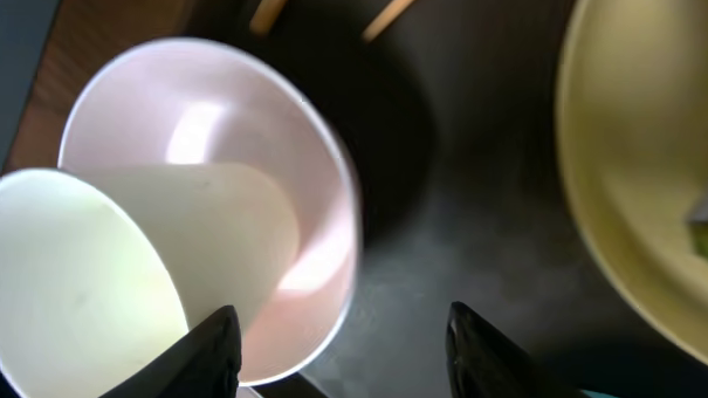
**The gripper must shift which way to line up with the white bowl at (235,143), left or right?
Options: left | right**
left

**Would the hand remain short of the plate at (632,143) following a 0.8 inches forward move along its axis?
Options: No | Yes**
Yes

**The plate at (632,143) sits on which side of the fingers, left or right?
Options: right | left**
right

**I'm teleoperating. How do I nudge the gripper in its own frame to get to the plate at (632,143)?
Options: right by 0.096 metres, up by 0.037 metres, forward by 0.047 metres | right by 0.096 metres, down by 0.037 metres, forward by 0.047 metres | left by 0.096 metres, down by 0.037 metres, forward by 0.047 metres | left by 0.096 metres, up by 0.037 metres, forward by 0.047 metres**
right by 0.096 metres, up by 0.037 metres, forward by 0.047 metres

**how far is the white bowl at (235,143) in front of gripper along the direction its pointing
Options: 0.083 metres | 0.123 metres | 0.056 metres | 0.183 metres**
0.083 metres

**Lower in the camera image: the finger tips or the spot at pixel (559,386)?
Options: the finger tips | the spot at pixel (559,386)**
the spot at pixel (559,386)

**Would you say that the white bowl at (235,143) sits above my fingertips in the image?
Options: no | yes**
yes

